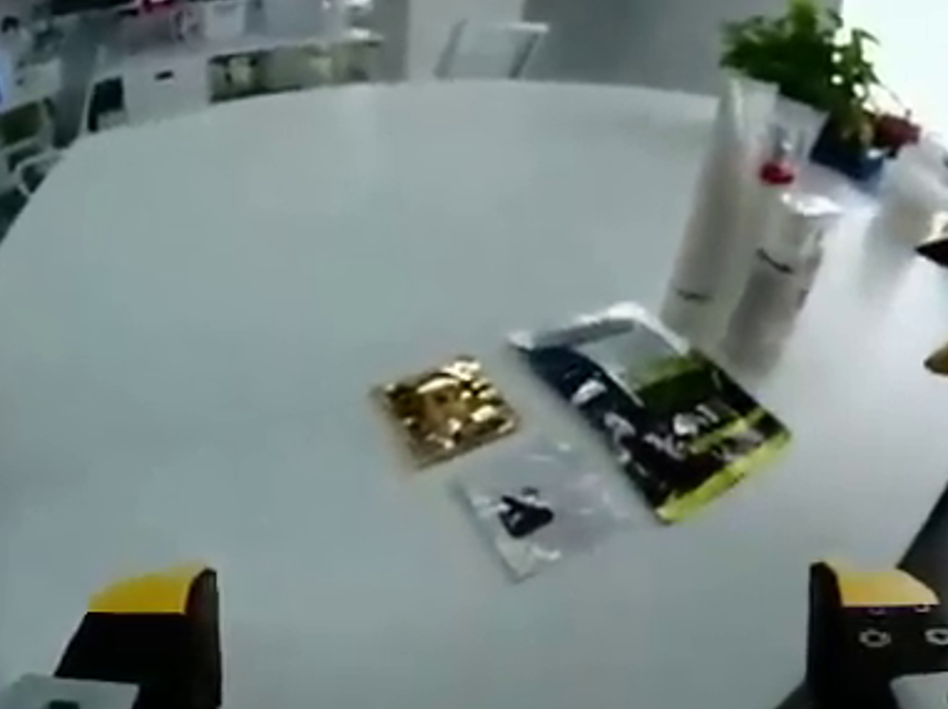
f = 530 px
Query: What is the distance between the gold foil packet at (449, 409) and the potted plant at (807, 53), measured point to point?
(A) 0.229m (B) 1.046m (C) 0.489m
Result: (B)
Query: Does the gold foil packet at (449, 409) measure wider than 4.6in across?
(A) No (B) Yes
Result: (A)
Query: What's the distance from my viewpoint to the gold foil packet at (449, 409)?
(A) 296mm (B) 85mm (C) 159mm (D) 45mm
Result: (A)
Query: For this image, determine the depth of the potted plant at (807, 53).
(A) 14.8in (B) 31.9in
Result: (B)
